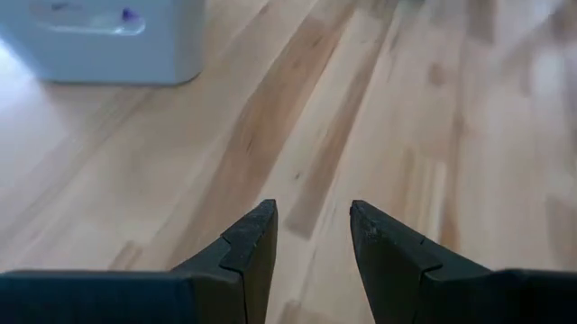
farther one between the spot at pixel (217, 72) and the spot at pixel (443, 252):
the spot at pixel (217, 72)
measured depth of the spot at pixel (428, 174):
242 millimeters
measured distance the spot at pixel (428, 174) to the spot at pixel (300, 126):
114 millimeters
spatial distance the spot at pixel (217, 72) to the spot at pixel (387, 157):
161 millimeters
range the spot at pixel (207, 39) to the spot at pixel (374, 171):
190 millimeters
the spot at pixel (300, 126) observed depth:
240 millimeters
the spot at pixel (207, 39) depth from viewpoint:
266 millimeters
